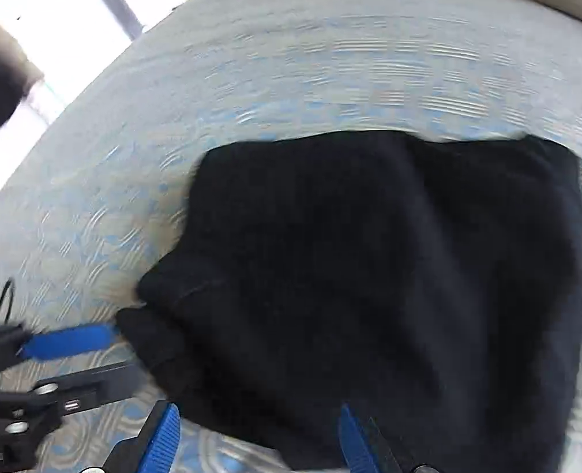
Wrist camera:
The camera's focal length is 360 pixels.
the spot at (x=446, y=74) distance from lens ... 34.8 cm.
the spot at (x=319, y=470) z distance from camera ... 16.6 cm.
the spot at (x=33, y=409) observed depth ... 10.0 cm.
